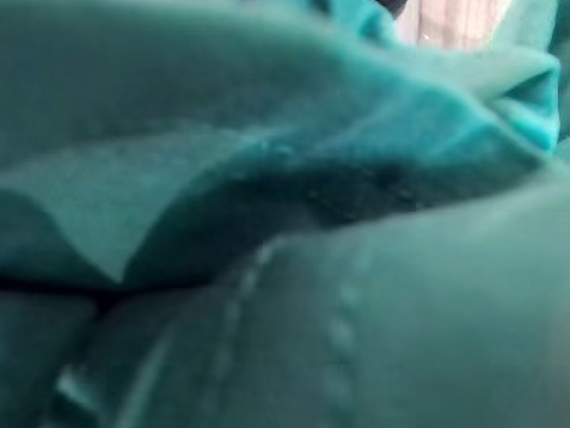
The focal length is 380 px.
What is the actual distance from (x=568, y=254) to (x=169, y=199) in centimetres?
5.6

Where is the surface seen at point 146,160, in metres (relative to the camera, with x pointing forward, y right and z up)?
(0.069, -0.026, 0.010)

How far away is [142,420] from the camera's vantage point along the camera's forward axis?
5.2 centimetres

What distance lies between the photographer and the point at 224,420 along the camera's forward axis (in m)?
0.060

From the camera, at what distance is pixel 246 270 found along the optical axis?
0.198 feet

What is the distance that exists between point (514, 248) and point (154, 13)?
6.9cm

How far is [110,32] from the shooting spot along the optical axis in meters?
0.058

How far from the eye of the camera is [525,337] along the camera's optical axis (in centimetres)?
5.4

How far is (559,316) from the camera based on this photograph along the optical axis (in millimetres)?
48

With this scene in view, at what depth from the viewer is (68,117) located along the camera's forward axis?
61mm

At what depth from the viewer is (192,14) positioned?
0.060 meters

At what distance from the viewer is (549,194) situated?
70 millimetres

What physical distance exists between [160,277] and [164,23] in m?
0.042

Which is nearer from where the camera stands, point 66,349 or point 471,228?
point 66,349

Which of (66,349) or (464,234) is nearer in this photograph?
(66,349)

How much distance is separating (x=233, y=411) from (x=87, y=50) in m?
0.063

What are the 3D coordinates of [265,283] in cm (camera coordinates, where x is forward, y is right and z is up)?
(6.1, -0.3, -1.1)

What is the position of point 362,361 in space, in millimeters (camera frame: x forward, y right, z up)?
(65, 13, -25)

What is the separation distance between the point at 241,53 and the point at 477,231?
0.173ft
